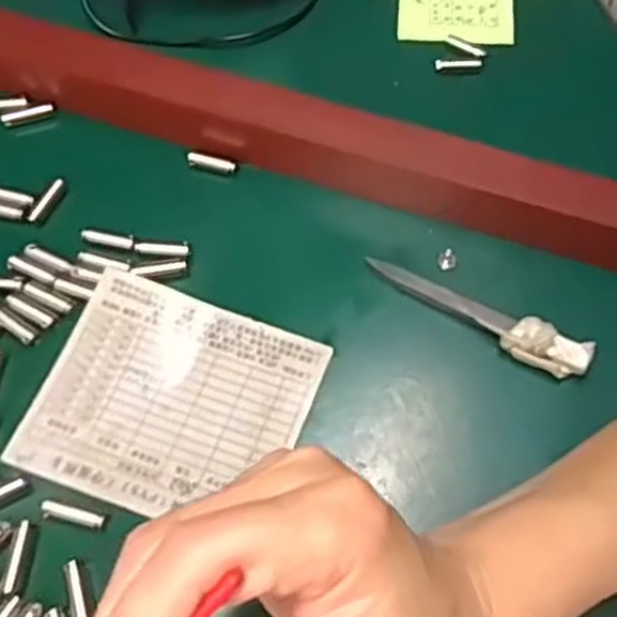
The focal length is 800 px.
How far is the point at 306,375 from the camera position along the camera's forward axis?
1.164 feet

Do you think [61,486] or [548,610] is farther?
[61,486]

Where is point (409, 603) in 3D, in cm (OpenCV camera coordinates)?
(2.5, 7.0, 20.2)

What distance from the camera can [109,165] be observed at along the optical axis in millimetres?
402

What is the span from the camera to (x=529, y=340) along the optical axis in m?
0.34

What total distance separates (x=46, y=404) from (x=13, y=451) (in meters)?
0.02

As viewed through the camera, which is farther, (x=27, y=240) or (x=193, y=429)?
(x=27, y=240)

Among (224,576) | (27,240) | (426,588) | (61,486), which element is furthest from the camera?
(27,240)

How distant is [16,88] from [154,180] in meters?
0.10

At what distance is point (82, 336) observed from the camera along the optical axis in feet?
1.20

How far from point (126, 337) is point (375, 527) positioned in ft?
0.65

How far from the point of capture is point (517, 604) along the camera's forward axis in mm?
235

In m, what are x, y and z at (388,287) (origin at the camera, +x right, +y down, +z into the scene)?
(0.037, -0.010, 0.367)

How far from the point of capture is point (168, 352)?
0.36m

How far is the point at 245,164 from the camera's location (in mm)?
404

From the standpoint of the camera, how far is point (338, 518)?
0.629 feet

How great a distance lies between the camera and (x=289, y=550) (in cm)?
18.8

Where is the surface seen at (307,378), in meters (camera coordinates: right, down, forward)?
(0.000, 0.029, 0.354)

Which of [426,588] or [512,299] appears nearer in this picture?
[426,588]

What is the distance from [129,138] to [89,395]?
13.3 centimetres

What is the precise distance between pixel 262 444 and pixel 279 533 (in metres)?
0.16

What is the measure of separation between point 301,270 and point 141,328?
7.5 cm

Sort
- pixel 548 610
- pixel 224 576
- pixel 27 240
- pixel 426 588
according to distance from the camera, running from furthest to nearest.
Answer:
pixel 27 240 > pixel 548 610 > pixel 426 588 > pixel 224 576
